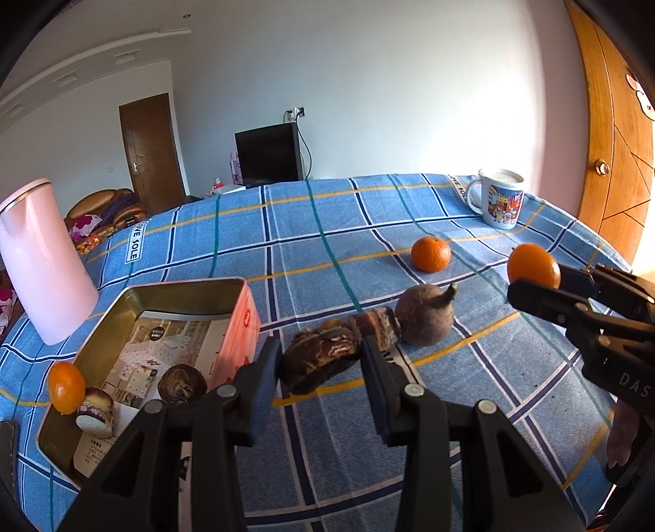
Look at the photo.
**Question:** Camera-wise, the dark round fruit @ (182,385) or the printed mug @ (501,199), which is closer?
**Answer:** dark round fruit

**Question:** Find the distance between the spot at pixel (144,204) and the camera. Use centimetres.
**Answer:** 326.5

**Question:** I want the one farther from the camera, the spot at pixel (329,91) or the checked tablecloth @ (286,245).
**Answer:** spot at pixel (329,91)

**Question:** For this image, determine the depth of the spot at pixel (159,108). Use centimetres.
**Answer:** 272.1

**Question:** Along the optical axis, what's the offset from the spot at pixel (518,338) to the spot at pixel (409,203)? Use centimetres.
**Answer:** 23.2

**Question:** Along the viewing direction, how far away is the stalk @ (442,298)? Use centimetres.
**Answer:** 16.4

